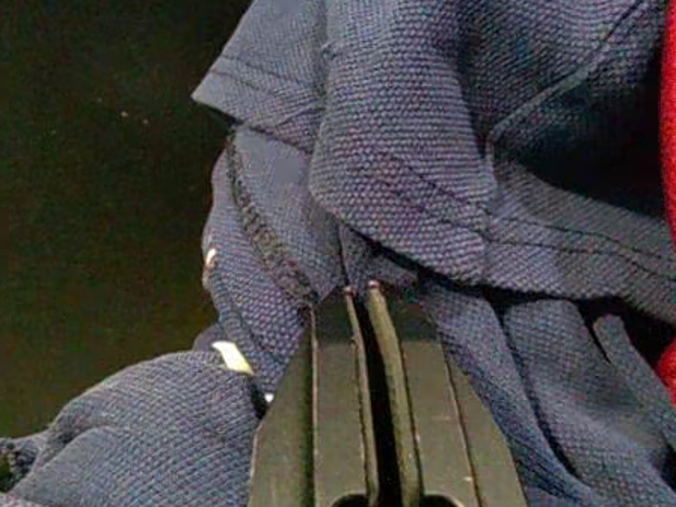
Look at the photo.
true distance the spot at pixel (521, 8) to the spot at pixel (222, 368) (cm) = 7.5
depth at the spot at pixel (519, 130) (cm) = 10.5
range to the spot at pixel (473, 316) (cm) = 10.4
